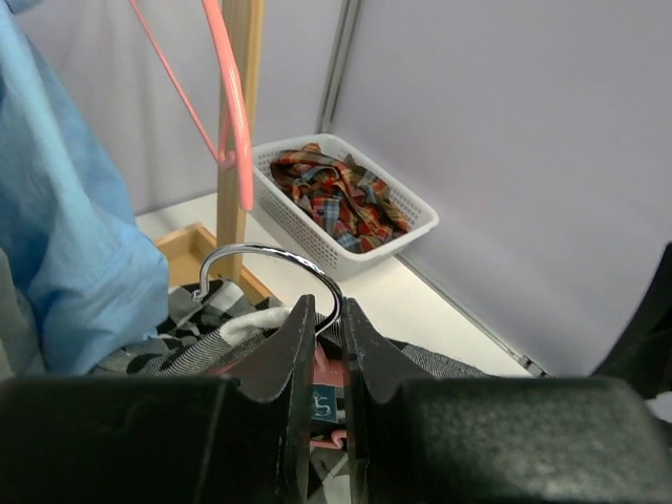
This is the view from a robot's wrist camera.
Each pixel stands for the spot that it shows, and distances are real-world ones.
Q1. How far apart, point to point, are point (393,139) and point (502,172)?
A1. around 24.3 cm

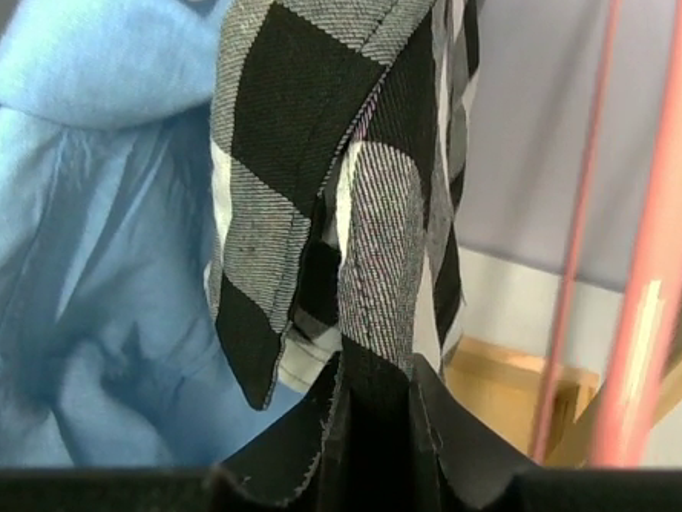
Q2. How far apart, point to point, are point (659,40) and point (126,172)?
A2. around 39.1 cm

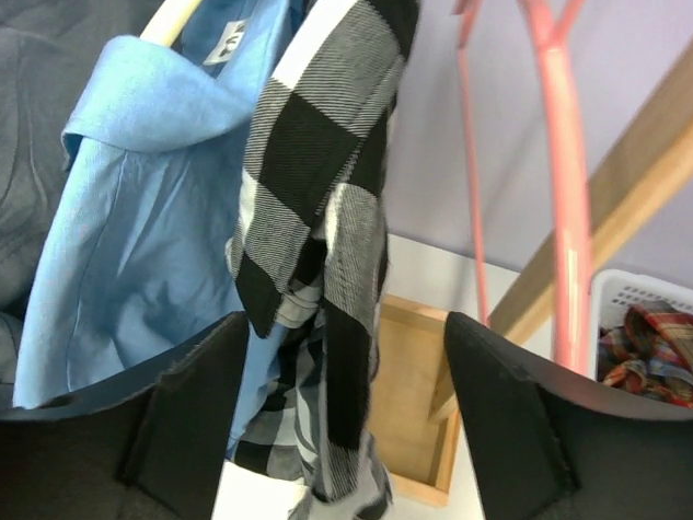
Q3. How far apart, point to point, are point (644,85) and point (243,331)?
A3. around 45.1 cm

